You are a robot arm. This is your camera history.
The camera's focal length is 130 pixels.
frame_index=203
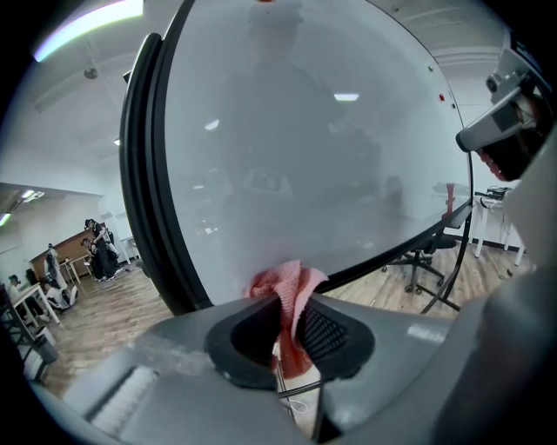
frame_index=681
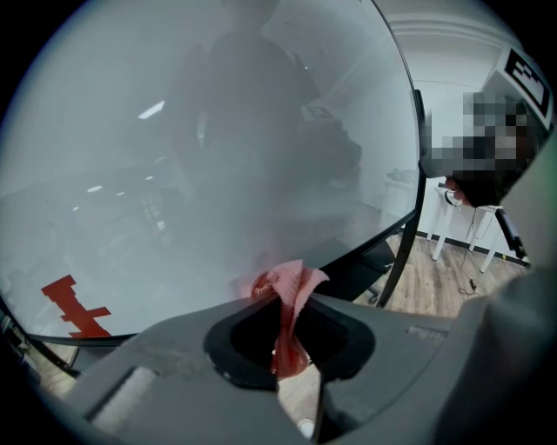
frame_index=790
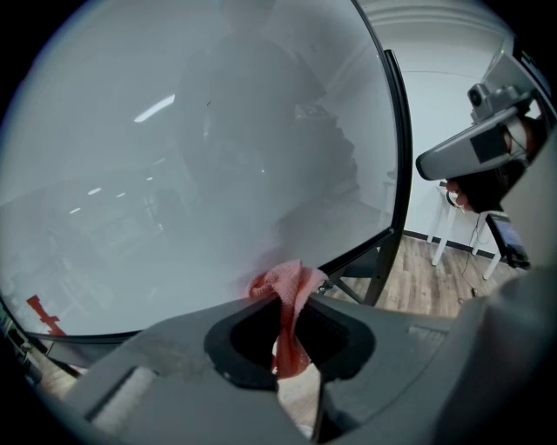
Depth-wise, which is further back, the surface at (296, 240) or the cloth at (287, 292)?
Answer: the surface at (296, 240)
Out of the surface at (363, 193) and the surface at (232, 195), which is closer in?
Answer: the surface at (232, 195)
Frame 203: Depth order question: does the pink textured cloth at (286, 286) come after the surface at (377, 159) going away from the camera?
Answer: no
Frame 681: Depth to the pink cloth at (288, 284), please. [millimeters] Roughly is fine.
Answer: 96 mm
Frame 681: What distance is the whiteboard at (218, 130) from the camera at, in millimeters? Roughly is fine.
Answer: 66 mm
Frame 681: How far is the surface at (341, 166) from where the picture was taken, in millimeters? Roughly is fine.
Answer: 117 mm
